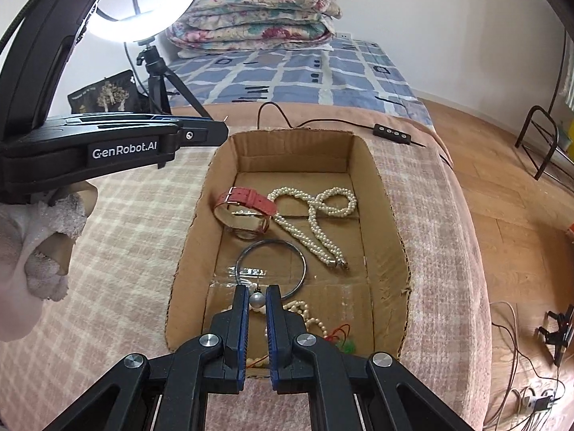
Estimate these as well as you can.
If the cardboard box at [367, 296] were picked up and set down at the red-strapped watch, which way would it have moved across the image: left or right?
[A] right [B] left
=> [B]
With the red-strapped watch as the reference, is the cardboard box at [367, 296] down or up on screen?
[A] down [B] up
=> [A]
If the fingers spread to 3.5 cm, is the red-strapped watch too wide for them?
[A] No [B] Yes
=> [B]
